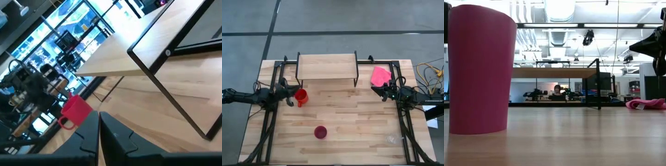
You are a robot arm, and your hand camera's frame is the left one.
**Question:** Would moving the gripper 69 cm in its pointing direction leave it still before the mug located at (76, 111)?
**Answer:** no

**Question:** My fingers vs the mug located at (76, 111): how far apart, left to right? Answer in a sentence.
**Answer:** The lateral offset of the mug located at (76, 111) from the gripper fingertips is 4.5 cm to the left.

